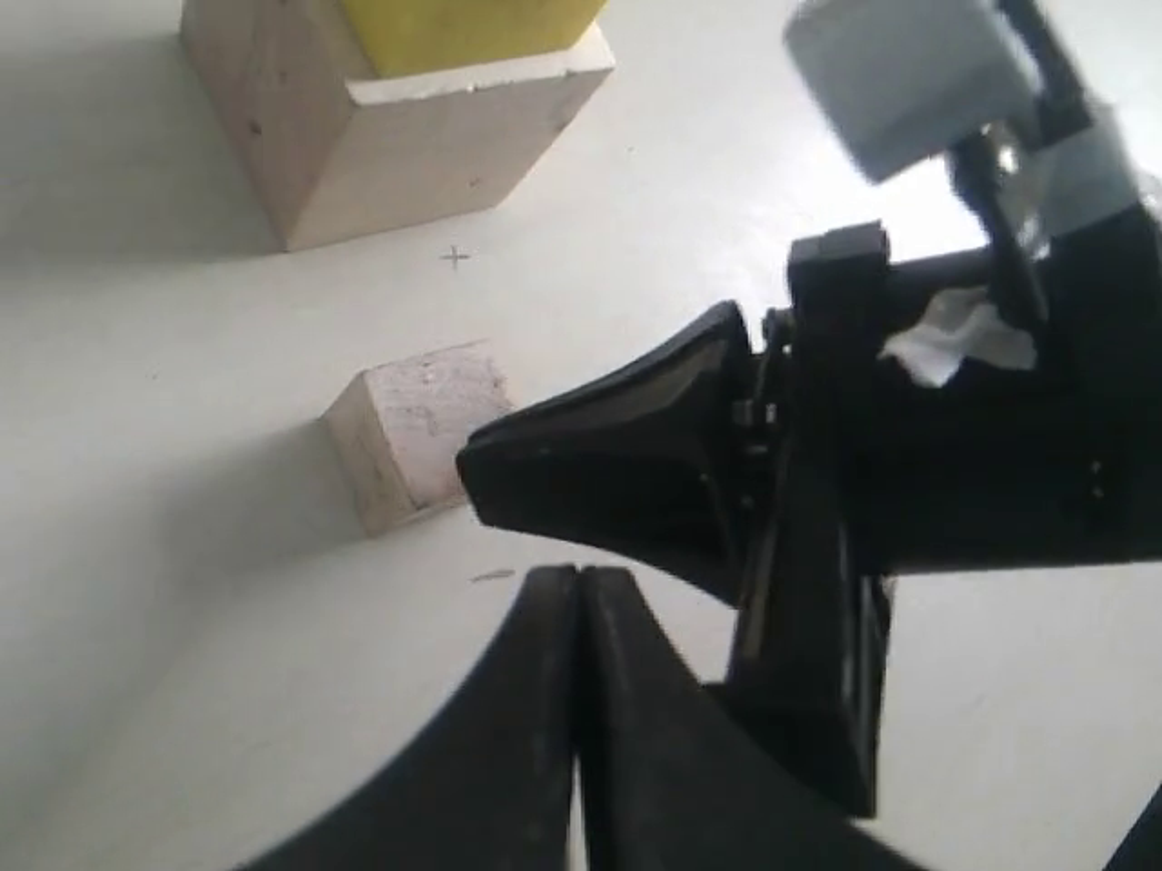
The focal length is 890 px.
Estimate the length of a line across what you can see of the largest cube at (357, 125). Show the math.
Physical size ≈ 10.1 cm
Endpoints: (224, 125), (567, 125)
Size in pixels = 567 - 224 = 343 px
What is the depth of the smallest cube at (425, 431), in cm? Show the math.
Physical size ≈ 4.0 cm
Endpoints: (401, 361), (452, 505)
Size in pixels = sqrt((452 - 401)^2 + (505 - 361)^2) = 153 px
Depth = focal length * physical size / size in pixels = 890 * 4.0 / 153 = 23.3 cm
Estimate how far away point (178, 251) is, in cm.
25.3
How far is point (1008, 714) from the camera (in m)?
0.354
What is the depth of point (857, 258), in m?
0.165
